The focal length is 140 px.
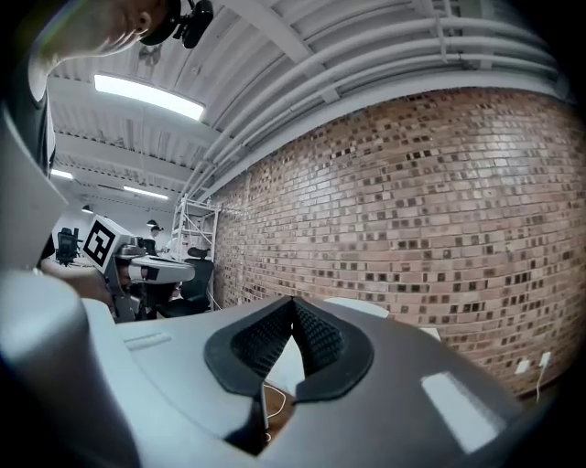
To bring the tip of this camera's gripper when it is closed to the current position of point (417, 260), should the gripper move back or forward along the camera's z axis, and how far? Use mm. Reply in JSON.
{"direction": "forward", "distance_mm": 487}

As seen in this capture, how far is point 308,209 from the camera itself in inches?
43.38

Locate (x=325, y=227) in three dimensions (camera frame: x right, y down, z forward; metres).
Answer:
(0.228, -0.020, 0.984)

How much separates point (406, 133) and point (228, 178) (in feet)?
8.246

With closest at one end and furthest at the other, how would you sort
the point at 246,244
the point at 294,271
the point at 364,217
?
the point at 364,217 < the point at 294,271 < the point at 246,244

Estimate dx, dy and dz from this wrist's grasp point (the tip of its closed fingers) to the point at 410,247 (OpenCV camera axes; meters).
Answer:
(0.650, 0.043, 0.522)

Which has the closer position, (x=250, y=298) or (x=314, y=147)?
(x=314, y=147)

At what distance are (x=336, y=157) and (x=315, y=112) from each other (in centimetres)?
71.8

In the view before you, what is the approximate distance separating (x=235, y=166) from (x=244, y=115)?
3.571 ft

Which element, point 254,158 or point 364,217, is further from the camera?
point 254,158

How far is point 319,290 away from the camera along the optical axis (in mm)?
937

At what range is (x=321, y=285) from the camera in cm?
93.2

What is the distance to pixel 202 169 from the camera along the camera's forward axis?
7.657ft

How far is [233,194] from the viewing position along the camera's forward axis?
6.573 ft

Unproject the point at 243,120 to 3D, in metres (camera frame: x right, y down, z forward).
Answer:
(-0.559, -1.211, 1.242)

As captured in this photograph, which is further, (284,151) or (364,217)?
(284,151)

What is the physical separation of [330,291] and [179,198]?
4.428 meters

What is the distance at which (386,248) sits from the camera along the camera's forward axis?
2.336 ft

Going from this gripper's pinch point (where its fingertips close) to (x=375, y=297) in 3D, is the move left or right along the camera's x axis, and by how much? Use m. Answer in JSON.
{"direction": "right", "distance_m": 0.490}

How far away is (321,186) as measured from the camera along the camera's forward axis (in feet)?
3.447

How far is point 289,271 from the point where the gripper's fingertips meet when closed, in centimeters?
106.0

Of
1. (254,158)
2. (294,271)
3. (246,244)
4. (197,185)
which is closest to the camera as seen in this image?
(294,271)

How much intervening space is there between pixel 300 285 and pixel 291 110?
1615mm

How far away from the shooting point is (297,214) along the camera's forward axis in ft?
3.825

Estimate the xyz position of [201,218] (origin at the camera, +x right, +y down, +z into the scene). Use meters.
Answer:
(-2.034, -0.262, 2.735)

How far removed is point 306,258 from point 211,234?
6.243ft

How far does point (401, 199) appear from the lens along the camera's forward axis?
0.688 m
